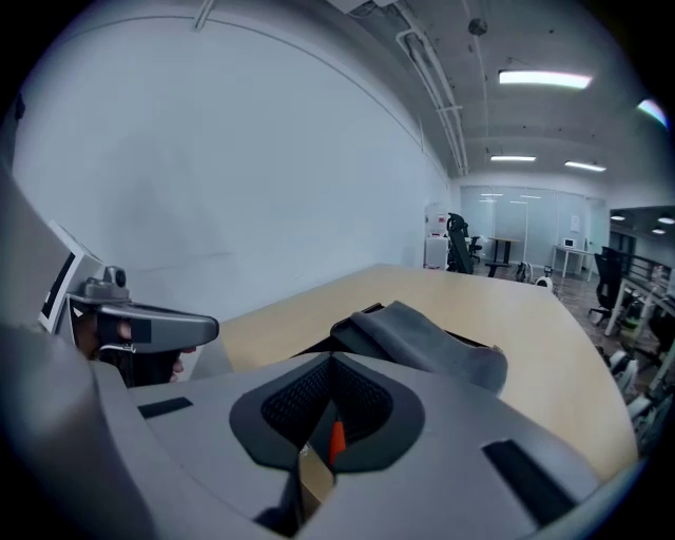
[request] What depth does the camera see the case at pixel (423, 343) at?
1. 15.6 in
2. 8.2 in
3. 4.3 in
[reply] 2.
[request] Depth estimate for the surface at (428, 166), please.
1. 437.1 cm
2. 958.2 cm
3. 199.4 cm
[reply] 3.
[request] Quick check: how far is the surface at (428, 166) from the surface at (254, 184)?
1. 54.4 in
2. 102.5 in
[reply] 2.
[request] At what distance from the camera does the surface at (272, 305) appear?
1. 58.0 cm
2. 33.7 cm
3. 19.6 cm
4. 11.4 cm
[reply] 1.
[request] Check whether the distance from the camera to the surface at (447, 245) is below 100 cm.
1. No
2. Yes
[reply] 1.
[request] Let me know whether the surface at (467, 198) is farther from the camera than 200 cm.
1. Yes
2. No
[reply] 1.
